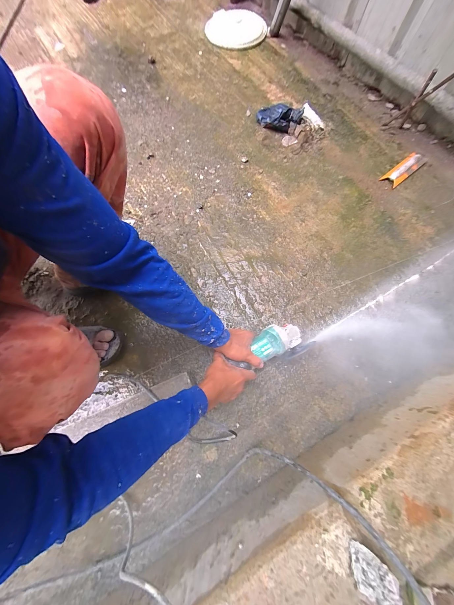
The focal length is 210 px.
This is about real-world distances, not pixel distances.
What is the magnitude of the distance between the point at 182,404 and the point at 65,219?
0.300 metres

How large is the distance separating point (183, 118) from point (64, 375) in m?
1.013

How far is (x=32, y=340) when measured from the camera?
20.7cm

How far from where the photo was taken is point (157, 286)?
324 millimetres

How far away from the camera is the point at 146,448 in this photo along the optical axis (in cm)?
28.7

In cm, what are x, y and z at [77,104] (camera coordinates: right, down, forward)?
(-17.8, -23.6, 24.9)

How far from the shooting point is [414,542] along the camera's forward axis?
299 mm

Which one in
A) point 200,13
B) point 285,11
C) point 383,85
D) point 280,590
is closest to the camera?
point 280,590

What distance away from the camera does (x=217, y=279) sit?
2.072ft

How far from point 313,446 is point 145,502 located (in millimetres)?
395

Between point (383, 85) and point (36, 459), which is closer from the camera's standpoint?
point (36, 459)

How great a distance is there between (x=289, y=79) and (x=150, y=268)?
114.7 cm

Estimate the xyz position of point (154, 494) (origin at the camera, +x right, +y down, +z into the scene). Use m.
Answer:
(-0.163, 0.429, 0.467)

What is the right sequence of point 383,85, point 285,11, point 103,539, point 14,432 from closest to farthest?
point 14,432
point 103,539
point 383,85
point 285,11

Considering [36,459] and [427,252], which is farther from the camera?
[427,252]

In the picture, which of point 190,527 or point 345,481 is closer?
point 345,481

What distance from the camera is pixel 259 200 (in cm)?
72.1

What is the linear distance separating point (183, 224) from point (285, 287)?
0.391 meters

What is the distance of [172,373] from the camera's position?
0.552m

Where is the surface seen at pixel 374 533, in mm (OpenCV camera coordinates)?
(204, 319, 289)

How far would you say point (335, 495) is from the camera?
32.3 cm

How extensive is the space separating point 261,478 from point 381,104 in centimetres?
133.3

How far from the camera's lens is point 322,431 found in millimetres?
508
